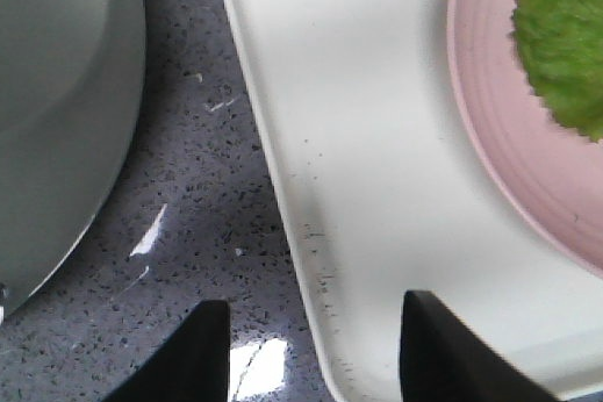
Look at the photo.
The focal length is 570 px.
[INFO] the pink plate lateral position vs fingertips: 118 millimeters right
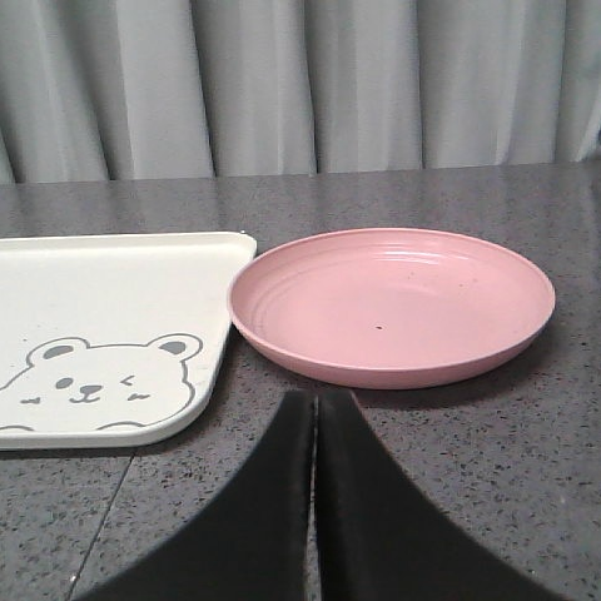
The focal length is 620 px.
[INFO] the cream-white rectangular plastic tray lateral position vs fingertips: 142 millimeters left
